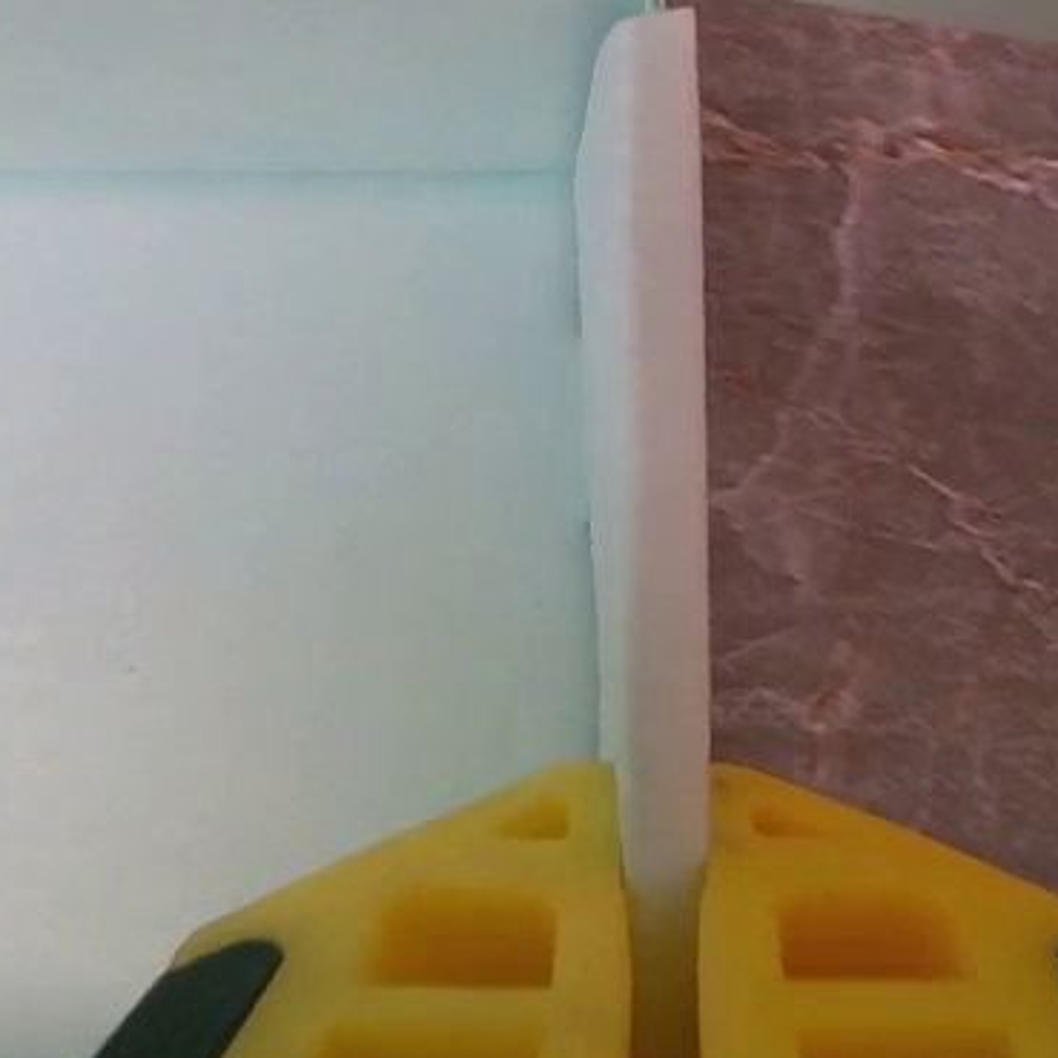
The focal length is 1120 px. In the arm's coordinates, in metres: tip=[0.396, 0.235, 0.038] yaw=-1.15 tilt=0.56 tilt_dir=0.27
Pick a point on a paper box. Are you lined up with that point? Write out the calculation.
Paper box: at (227, 494)
Where the gripper would land: (651, 761)
Gap right in the image ~ -0.044 m
Gap up in the image ~ 0.027 m
Image right, in the arm's axes = (cos(yaw), sin(yaw)) = (cos(-1.15), sin(-1.15)) = (0.408, -0.913)
Image up, in the arm's axes = (-sin(yaw), cos(yaw)) = (0.913, 0.408)
Move = gap right * image right + gap up * image up = -0.044 * (0.408, -0.913) + 0.027 * (0.913, 0.408) = (0.007, 0.051) m
Goal = tip + move = (0.396, 0.235) + (0.007, 0.051) = (0.403, 0.286) m
Length of the move = sqrt(0.007**2 + 0.051**2) = 0.051 m
Lined up (within 0.02 m)? 0.051 >= 0.02, so no
